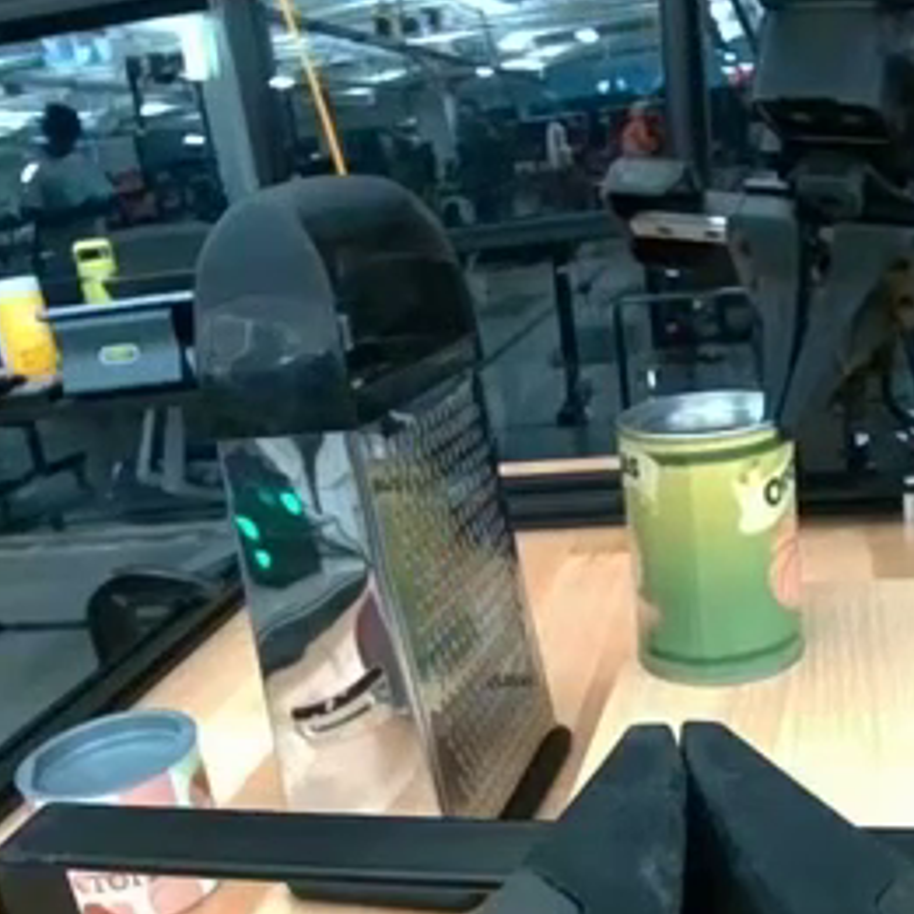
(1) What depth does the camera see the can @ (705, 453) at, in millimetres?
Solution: 419 millimetres
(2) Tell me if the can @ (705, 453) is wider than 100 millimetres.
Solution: no
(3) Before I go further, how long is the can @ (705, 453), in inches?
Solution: 4.4 inches
